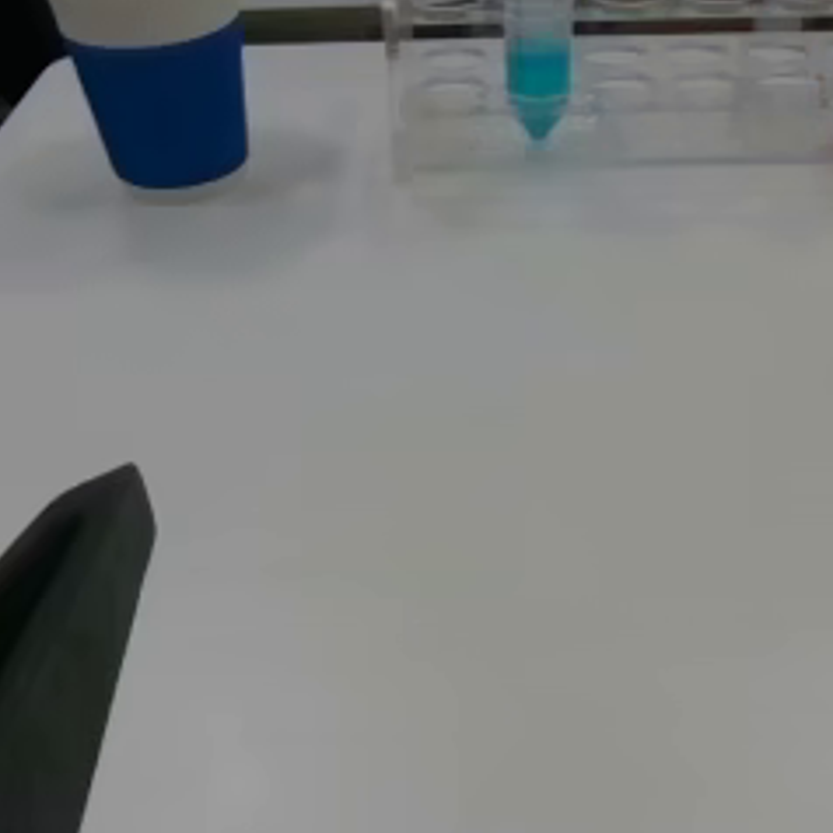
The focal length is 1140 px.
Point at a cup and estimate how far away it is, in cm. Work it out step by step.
Pixel: (141, 89)
Opposite edges: (76, 63), (241, 53)
Size in the image = sqrt((241 - 76)^2 + (63 - 53)^2) = 165 px
Real size: about 6.3 cm
Distance from the camera = focal length * real size / size in the image = 1140 * 6.3 / 165 = 43.5 cm
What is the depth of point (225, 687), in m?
0.289
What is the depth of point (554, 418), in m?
0.367
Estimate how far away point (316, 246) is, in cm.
45.2
